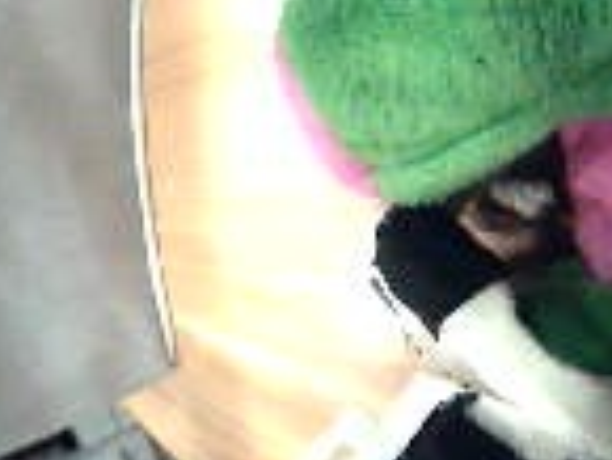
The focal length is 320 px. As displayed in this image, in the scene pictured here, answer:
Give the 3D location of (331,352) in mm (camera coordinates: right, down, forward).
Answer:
(10, 50, 125)

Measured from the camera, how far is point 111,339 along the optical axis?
168 mm

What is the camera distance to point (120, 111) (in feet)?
0.531

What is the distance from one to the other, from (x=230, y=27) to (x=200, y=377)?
0.675ft

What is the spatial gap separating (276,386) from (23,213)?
154mm

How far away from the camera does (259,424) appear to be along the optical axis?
17.0 centimetres

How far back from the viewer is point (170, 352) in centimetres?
20.3

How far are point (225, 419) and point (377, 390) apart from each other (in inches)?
5.15

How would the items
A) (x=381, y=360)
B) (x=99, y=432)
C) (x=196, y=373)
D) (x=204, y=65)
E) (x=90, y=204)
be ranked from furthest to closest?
1. (x=99, y=432)
2. (x=196, y=373)
3. (x=90, y=204)
4. (x=204, y=65)
5. (x=381, y=360)

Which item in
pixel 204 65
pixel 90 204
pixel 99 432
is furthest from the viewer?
pixel 99 432

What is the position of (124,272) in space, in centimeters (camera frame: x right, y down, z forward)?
(-10.7, 2.5, 17.3)

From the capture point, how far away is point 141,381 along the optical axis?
0.606 feet

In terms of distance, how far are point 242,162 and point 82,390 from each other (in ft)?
0.535

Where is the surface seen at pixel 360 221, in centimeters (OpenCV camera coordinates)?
(1.8, -0.3, 10.5)

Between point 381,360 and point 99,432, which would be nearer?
point 381,360

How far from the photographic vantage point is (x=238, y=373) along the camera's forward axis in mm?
169

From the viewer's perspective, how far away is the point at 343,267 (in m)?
0.113

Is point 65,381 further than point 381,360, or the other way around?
point 65,381

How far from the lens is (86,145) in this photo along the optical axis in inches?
5.85

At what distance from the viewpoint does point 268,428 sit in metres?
0.166

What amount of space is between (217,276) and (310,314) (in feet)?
0.189

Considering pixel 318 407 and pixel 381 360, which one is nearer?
pixel 381 360

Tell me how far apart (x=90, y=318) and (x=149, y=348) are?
4.7 centimetres
